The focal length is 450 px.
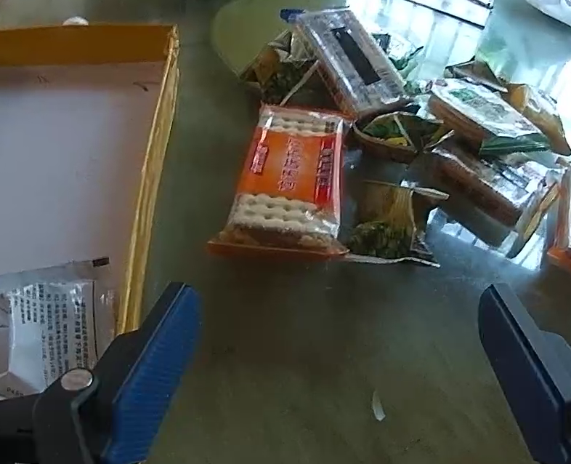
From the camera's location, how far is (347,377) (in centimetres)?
22.8

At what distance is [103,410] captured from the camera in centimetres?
7.4

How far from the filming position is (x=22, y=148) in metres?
0.262

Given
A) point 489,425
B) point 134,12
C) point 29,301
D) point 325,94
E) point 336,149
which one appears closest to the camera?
point 29,301

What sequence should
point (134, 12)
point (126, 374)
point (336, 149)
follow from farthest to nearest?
1. point (134, 12)
2. point (336, 149)
3. point (126, 374)

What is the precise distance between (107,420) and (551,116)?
375mm

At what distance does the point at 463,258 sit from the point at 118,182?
8.86 inches

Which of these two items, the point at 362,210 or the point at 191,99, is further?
the point at 191,99

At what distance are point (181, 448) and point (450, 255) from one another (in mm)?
204

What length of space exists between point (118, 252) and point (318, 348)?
11.7 cm

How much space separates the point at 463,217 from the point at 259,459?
216 mm

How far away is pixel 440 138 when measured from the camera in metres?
0.284

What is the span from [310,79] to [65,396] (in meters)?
0.282

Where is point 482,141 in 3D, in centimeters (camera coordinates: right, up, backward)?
(12.8, 5.7, -26.8)

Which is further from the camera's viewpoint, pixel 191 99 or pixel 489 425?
pixel 191 99

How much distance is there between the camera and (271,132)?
27.0cm

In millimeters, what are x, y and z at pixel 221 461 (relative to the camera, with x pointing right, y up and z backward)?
(-33, -110, -194)

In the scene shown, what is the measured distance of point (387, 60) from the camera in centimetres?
32.3

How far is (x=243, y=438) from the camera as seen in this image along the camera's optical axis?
203mm

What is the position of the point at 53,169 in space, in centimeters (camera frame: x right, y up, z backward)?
(-14.7, 3.4, -25.4)

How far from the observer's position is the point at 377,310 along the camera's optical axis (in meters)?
0.256

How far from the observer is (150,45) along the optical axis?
0.314m

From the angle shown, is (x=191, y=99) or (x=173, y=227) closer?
(x=173, y=227)
